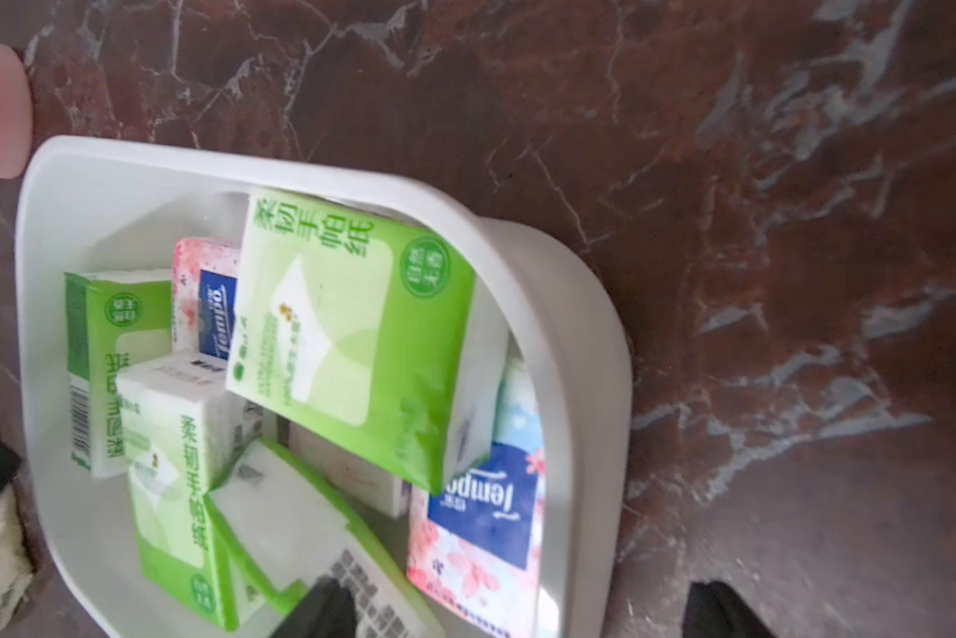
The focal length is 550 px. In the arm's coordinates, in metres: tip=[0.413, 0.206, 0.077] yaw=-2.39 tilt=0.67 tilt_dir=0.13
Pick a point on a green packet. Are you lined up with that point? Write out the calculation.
Green packet: at (296, 531)
Where the gripper would land, going straight down: (529, 590)
Gap right in the picture ≈ -0.079 m
Gap up in the picture ≈ -0.017 m (measured parallel to the ground, though from here the point appears above the landing spot)
Picture right, in the arm's axes = (cos(yaw), sin(yaw)) = (cos(-2.39), sin(-2.39)) = (-0.731, -0.683)
Picture up, in the arm's axes = (-sin(yaw), cos(yaw)) = (0.683, -0.731)
Move = gap right · picture right + gap up · picture up = -0.079 · (-0.731, -0.683) + (-0.017) · (0.683, -0.731) = (0.046, 0.066) m
New position = tip + move = (0.413, 0.206) + (0.046, 0.066) = (0.459, 0.272) m
Length of the move = √(0.046² + 0.066²) = 0.080 m
Lined up (within 0.02 m)? 0.080 ≥ 0.02, so no
